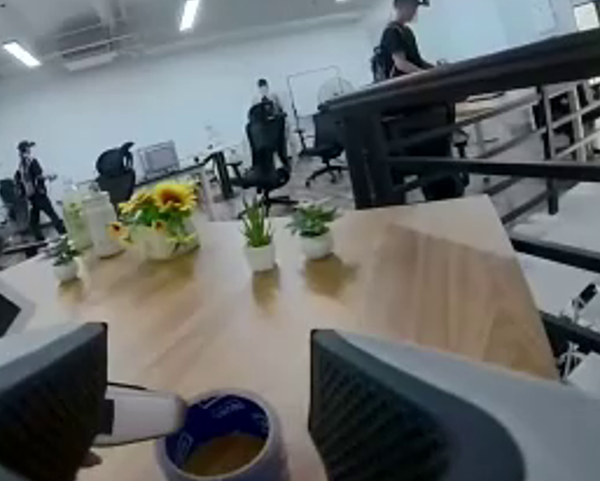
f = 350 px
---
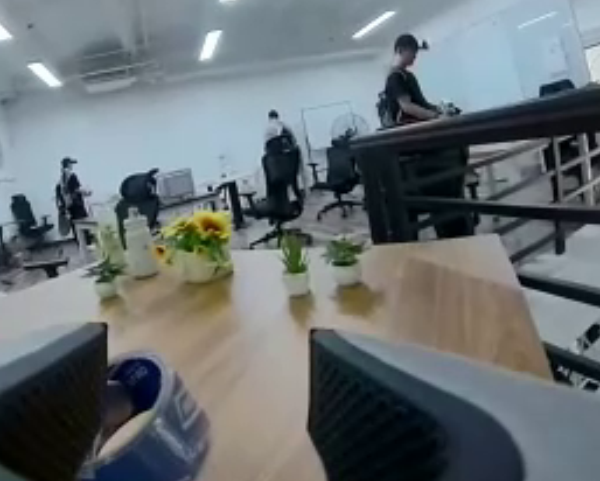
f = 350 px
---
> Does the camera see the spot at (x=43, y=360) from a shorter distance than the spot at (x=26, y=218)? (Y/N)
Y
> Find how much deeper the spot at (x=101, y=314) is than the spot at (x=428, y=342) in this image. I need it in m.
0.212
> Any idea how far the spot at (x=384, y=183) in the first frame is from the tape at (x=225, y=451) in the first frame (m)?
1.058
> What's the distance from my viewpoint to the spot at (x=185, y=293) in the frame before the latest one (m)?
0.570
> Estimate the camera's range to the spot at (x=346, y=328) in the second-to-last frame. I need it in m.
0.416
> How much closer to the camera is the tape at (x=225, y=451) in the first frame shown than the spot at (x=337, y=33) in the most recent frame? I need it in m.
5.101
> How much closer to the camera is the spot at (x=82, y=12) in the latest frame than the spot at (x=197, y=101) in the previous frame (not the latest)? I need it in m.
1.526
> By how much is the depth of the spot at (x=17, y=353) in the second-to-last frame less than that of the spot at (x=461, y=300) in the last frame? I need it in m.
0.494
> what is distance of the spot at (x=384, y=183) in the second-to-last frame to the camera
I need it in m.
1.210
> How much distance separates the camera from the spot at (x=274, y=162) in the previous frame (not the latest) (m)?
3.342
